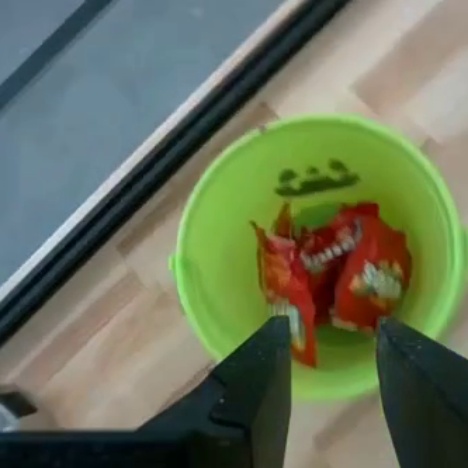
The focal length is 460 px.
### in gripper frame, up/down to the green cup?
1.5 cm up in the wrist view.

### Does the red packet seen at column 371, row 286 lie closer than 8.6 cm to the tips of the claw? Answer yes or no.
no

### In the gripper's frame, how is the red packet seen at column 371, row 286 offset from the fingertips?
You'd move 3.6 cm right, 5.3 cm down and 15.3 cm forward.

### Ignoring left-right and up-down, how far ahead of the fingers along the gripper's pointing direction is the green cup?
Around 19.2 cm forward.

